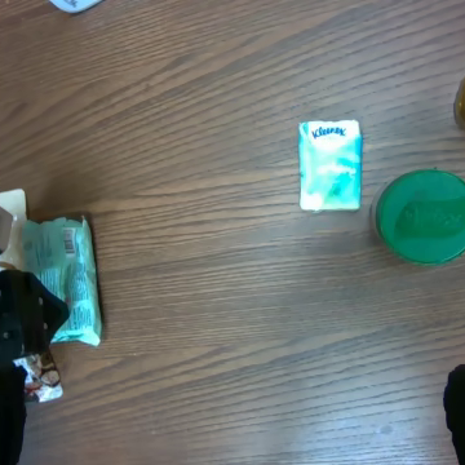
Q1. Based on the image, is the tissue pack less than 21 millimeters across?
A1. nope

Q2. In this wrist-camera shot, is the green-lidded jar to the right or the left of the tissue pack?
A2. right

